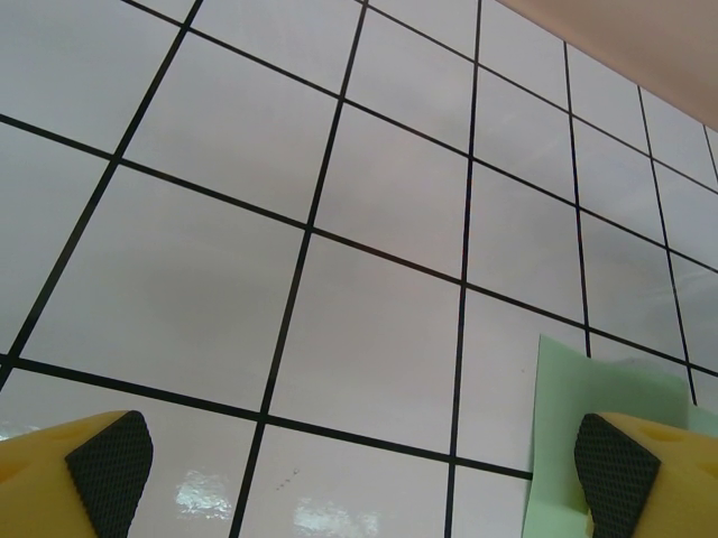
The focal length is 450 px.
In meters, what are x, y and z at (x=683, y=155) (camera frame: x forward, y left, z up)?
(0.441, -0.328, 0.117)

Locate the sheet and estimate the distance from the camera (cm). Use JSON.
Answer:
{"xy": [555, 448], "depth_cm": 25.1}

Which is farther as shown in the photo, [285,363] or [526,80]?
[526,80]

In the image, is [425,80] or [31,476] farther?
[425,80]

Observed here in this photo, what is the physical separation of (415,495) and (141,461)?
0.154 m

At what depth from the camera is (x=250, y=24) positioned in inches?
10.90

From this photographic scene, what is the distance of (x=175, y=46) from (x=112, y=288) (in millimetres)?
147

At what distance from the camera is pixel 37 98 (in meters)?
0.207

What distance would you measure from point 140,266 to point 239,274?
4.4cm

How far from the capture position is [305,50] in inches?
11.30

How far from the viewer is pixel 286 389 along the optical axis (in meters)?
0.204

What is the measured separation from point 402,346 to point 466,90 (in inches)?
8.47

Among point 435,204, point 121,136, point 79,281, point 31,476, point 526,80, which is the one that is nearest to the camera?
point 31,476

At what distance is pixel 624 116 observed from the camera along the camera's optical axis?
422mm

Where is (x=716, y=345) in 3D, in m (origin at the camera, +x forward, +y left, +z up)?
(0.348, -0.285, -0.059)

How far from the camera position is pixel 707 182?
1.446 ft

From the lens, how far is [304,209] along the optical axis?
0.243 meters

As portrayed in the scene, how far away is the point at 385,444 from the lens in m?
0.213
